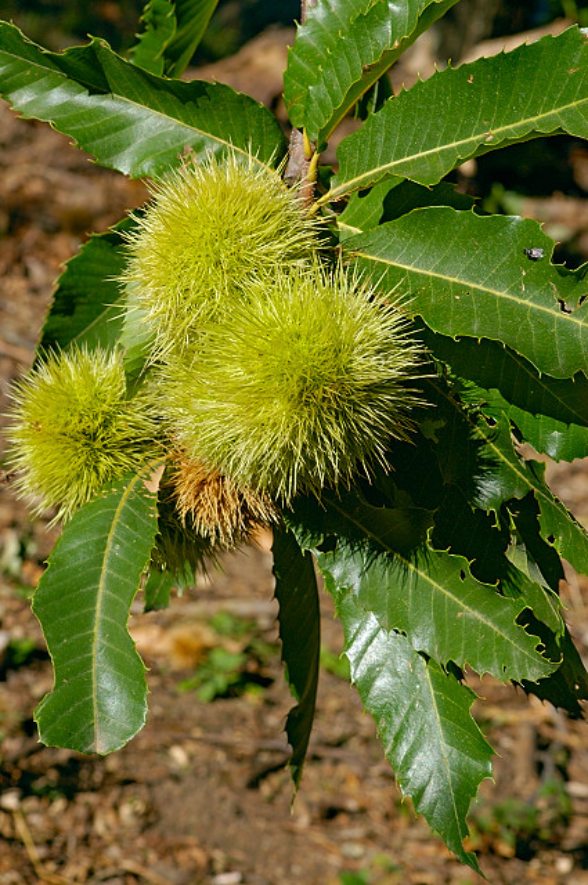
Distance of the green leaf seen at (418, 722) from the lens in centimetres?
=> About 39.6cm
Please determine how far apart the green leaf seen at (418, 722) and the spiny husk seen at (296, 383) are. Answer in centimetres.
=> About 11.7cm
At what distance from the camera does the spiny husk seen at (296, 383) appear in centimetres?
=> About 36.0cm
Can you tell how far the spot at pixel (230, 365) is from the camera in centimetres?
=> About 36.4cm
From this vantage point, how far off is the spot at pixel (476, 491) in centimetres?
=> About 38.6cm
